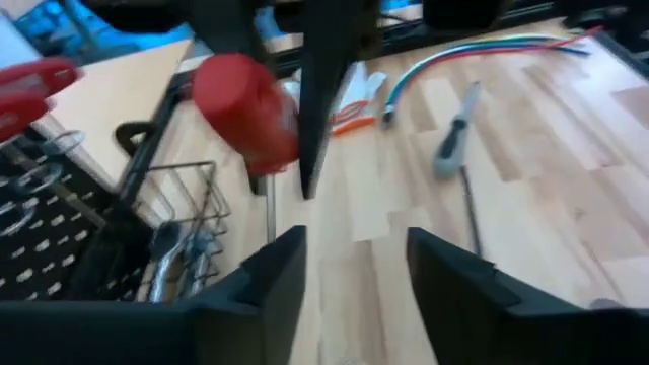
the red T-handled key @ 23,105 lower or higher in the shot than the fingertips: higher
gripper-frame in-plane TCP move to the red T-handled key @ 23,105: left by 204 millimeters / up by 33 millimeters
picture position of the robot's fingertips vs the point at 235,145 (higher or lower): lower
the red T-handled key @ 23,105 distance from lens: 207 millimeters
